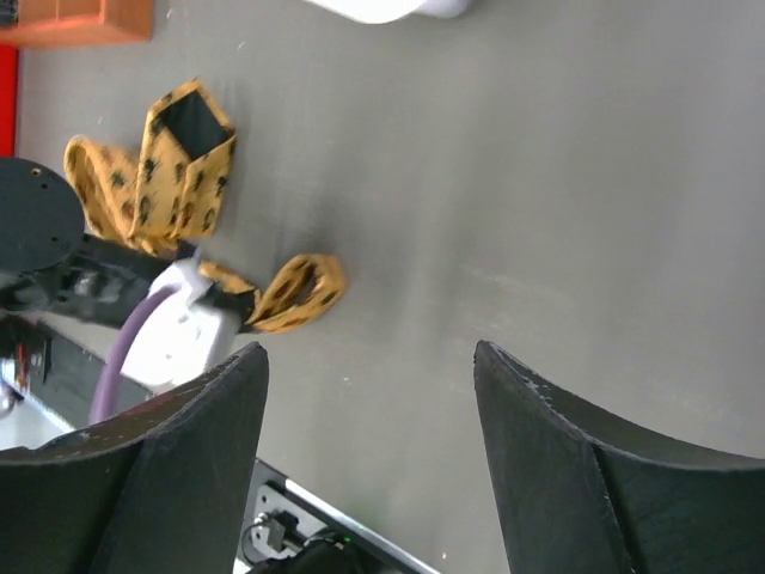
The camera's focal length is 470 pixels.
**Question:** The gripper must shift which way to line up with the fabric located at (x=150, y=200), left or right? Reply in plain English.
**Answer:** The answer is left.

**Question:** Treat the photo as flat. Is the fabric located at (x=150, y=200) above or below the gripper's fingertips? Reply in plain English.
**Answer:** The fabric located at (x=150, y=200) appears above the gripper's fingertips in the photo.

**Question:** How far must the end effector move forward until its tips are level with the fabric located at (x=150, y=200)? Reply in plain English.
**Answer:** 24.1 centimeters more.

